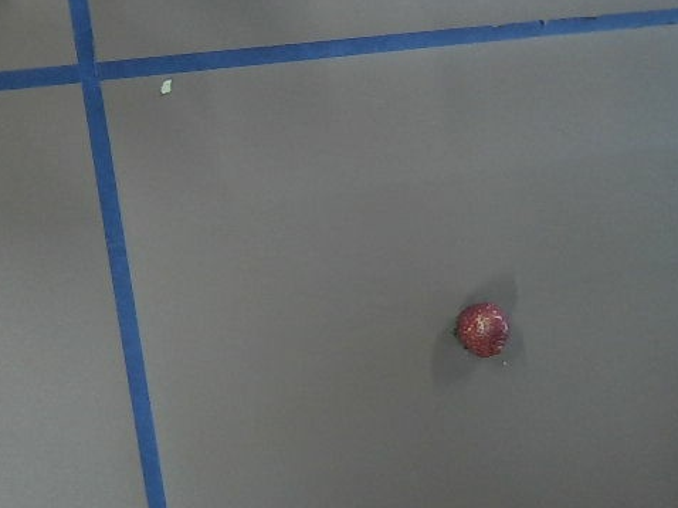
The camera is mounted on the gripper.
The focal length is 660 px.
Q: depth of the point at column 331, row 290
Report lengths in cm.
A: Estimated at 38.0 centimetres.
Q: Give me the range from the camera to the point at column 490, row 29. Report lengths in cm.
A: Looks like 39.3 centimetres.
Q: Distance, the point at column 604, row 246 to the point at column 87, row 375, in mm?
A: Roughly 315 millimetres in a straight line.
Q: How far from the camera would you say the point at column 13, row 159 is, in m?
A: Approximately 0.342 metres.
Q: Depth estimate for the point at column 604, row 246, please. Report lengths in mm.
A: Looks like 414 millimetres.
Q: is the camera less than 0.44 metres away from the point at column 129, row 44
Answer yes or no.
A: Yes
